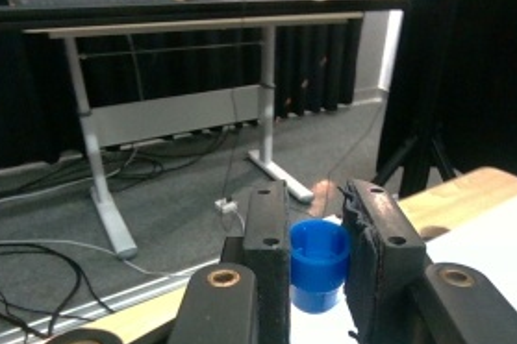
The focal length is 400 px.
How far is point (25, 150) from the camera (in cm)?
182.1
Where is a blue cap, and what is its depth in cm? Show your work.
Position in the image: (317, 258)
Edge pixels: (318, 218), (321, 313)
Size in the image = sqrt((321 - 318)^2 + (313 - 218)^2) = 95 px
Real size ≈ 2.2 cm
Depth = focal length * real size / size in the image = 400 * 2.2 / 95 = 9.3 cm
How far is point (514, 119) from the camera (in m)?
1.173
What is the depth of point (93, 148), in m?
1.463
